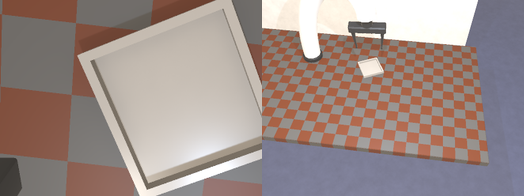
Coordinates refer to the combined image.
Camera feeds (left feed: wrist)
> What depth does the camera see the tray at (183,99) at (mm)?
About 231mm from the camera.
> What depth does the camera see the spot at pixel (254,98) at (mm)?
About 225mm from the camera.
> What depth does the camera see the spot at pixel (208,141) at (mm)?
About 236mm from the camera.
> What depth does the camera see the spot at pixel (152,163) at (mm)?
About 244mm from the camera.
> What depth does the camera see the spot at pixel (36,49) at (mm)?
About 240mm from the camera.
> What depth does the camera see the spot at pixel (198,91) at (mm)?
About 229mm from the camera.
> camera to the spot at pixel (145,64) distance pls
Report lengths in mm.
About 229mm from the camera.
> Let me know the depth of the spot at pixel (73,40). Report lengths in mm.
Around 235mm.
